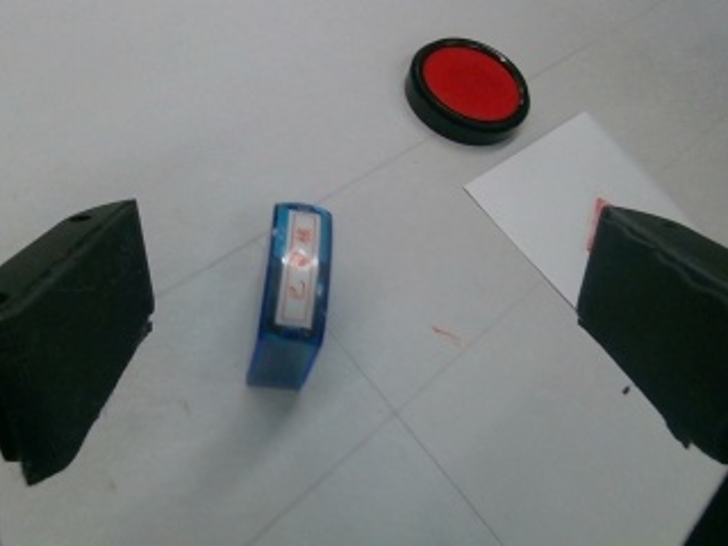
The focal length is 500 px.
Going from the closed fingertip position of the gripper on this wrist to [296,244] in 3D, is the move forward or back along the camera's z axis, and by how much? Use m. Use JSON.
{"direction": "forward", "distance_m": 0.045}

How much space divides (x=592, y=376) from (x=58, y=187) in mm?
240

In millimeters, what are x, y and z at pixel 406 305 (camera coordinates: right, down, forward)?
(18, 14, 212)

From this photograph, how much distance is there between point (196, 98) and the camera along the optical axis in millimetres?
235

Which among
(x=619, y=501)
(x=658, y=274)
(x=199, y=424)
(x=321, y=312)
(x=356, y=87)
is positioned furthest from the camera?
(x=356, y=87)

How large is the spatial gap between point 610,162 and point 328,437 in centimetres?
22.3

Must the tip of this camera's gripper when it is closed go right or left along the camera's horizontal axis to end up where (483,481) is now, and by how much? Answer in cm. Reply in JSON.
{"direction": "right", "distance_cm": 4.7}

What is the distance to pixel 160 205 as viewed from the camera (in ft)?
0.670

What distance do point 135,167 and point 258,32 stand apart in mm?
111

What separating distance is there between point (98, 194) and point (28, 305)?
158 mm

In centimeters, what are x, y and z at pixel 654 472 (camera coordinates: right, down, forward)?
(11.7, 8.1, 20.7)

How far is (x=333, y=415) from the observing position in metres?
0.183

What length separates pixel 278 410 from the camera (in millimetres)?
179

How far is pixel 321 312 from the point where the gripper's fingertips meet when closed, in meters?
0.045

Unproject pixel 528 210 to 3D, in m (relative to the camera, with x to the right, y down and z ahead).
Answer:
(0.083, -0.032, 0.254)

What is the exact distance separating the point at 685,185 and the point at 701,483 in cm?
16.8

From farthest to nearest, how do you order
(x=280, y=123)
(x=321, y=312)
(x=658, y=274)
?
(x=280, y=123) → (x=321, y=312) → (x=658, y=274)

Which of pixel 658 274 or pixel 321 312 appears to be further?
pixel 321 312

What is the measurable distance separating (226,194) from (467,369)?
5.02 inches

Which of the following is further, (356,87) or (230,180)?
(356,87)

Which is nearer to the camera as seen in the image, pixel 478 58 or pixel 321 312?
pixel 321 312

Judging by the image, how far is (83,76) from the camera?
0.735 ft

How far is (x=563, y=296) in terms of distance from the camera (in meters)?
0.236

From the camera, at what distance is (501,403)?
20.3 cm

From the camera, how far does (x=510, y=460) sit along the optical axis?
193 mm

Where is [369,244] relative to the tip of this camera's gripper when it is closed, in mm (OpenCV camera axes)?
(5, -8, 114)

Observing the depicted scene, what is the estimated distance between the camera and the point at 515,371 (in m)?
0.211
